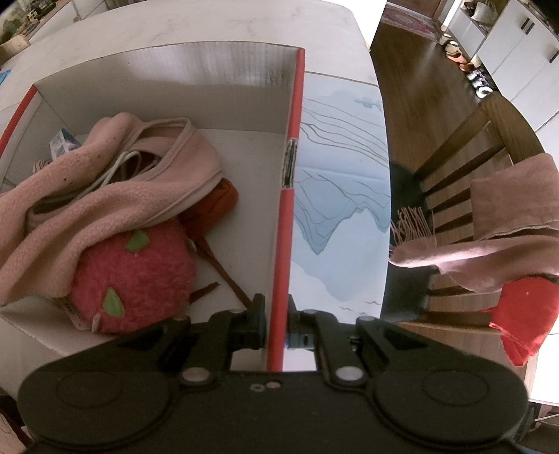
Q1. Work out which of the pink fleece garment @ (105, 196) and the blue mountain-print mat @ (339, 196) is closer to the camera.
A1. pink fleece garment

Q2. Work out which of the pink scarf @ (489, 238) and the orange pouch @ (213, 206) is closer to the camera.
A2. orange pouch

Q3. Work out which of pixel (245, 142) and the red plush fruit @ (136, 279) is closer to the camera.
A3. red plush fruit @ (136, 279)

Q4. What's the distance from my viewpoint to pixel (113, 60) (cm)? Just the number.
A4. 14.6

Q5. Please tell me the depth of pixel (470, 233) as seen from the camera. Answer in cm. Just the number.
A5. 44.8

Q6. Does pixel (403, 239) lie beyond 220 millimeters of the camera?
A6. yes

